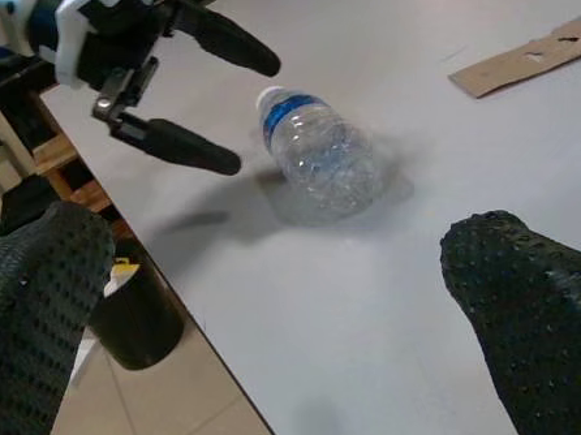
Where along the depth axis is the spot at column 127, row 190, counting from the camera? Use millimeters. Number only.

444

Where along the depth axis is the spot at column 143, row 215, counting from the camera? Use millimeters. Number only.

398

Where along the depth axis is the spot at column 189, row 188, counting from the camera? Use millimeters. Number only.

406

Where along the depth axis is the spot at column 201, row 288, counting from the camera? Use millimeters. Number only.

297

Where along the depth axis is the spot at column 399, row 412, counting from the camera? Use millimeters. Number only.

198

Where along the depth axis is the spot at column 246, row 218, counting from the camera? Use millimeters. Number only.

340

